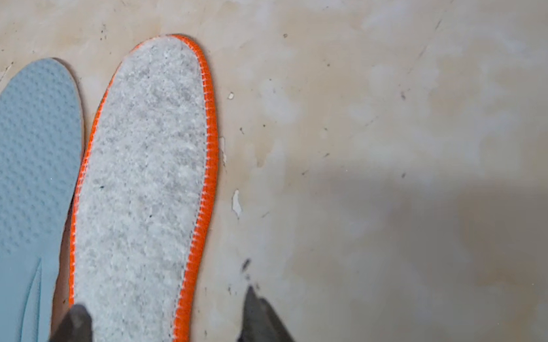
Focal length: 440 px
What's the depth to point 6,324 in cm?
Close to 20.3 cm.
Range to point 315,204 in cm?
It's 19.5 cm away.
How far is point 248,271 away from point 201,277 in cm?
My estimate is 2.1 cm.
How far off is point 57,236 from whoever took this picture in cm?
Somewhere near 21.2 cm.
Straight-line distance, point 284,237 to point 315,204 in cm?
Approximately 1.8 cm.
